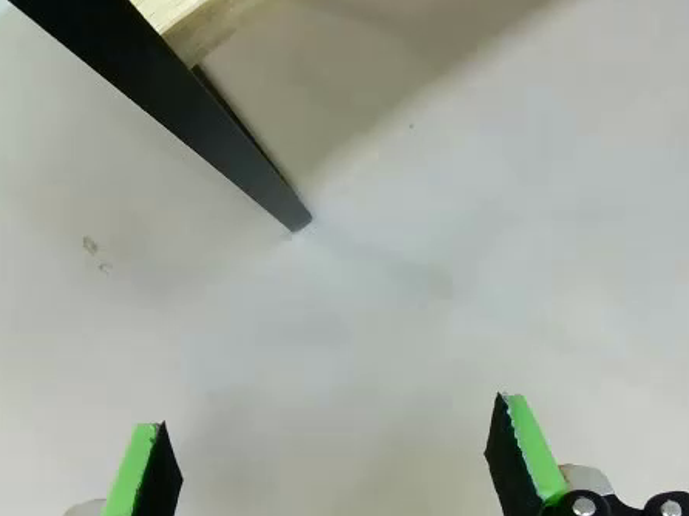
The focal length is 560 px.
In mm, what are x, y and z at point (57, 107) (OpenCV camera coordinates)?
(-147, -80, 256)

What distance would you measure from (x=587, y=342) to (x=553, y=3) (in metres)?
0.166

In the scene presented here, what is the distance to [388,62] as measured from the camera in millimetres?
249

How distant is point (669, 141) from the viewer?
238mm

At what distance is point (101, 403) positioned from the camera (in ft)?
0.770

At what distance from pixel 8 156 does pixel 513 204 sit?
25.3 centimetres

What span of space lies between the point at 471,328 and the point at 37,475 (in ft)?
0.719

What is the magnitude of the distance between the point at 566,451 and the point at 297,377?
0.123 m

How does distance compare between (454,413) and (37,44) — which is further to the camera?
(37,44)

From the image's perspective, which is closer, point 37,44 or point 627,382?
point 627,382

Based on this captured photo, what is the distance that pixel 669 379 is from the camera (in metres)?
0.223

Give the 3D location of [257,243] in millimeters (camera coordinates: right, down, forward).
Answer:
(-38, -7, 241)

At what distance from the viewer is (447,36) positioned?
0.250 m

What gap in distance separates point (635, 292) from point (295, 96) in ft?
0.587

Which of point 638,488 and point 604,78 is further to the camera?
point 604,78

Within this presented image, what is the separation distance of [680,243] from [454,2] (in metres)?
0.158

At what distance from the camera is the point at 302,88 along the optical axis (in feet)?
0.817

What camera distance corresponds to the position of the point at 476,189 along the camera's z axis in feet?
0.785

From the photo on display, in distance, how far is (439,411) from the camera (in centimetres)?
22.7

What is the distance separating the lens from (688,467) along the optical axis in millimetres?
217

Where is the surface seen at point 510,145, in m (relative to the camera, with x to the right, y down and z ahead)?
(0.075, -0.051, 0.241)
